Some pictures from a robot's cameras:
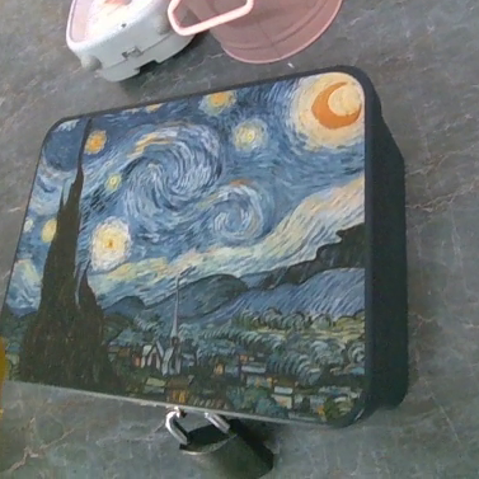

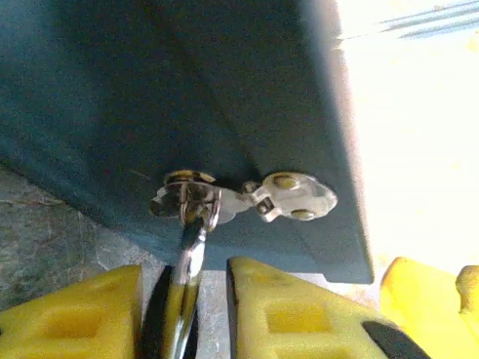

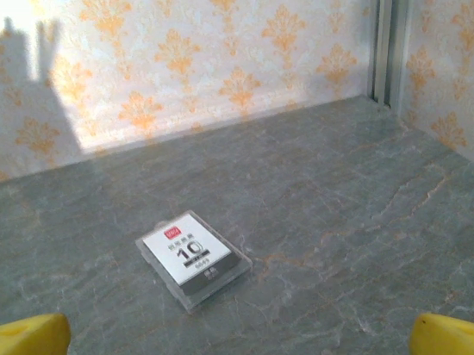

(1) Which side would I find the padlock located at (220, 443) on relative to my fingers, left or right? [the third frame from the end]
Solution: Left
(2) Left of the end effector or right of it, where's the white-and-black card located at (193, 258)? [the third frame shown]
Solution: Left
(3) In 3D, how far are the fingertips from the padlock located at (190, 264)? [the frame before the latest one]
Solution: About 1.5 centimeters
